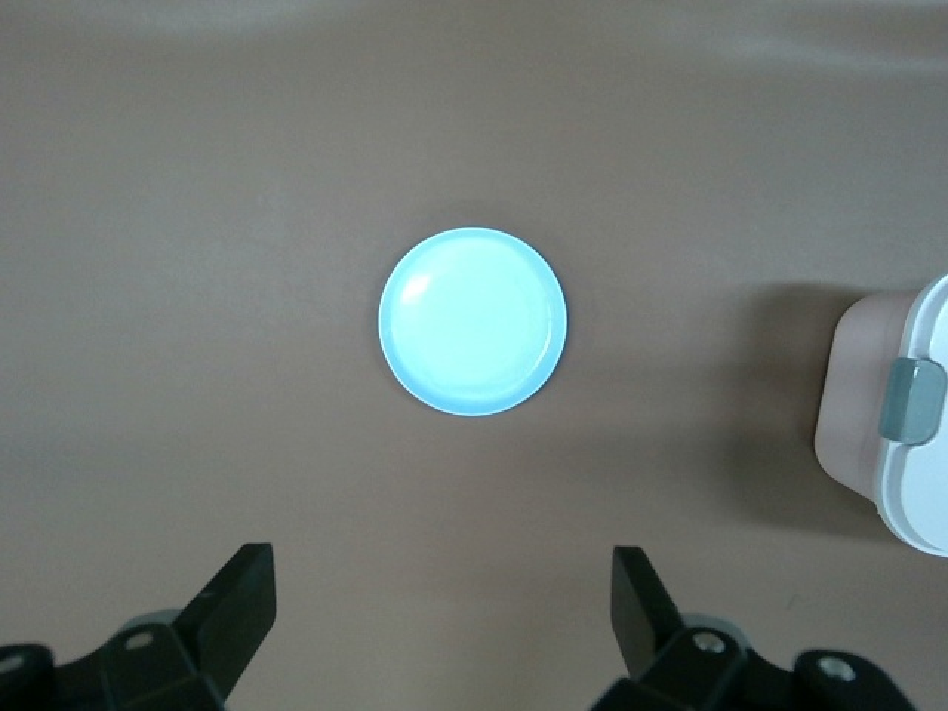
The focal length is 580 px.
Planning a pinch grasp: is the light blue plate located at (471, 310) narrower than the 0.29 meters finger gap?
yes
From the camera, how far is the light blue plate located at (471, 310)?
0.579 meters
